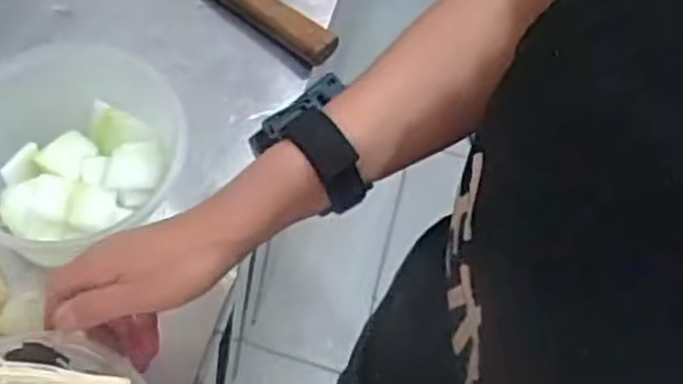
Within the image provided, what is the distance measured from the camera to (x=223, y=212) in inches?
16.97

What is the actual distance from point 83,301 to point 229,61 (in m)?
0.331

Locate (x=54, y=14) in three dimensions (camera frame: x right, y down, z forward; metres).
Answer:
(-0.278, -0.171, 0.722)

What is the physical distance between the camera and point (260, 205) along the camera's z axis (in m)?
0.427

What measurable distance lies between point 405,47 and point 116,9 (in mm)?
399

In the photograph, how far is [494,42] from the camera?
1.374ft

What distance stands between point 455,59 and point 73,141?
34.1 centimetres

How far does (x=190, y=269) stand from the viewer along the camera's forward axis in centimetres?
41.9

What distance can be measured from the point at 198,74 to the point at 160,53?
0.143 feet

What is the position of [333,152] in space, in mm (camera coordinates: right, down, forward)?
(-7, -22, 432)

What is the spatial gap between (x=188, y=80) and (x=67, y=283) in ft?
0.956

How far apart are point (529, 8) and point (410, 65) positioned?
66 mm

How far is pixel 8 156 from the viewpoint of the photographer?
607 mm

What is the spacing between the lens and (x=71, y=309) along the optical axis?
43.9cm

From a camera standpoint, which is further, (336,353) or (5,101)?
(336,353)

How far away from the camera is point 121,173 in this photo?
1.916ft

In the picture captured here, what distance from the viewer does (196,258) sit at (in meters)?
0.419

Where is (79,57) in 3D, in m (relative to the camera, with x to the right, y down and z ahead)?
(-0.210, -0.107, 0.603)

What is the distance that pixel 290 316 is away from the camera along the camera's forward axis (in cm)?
137.2
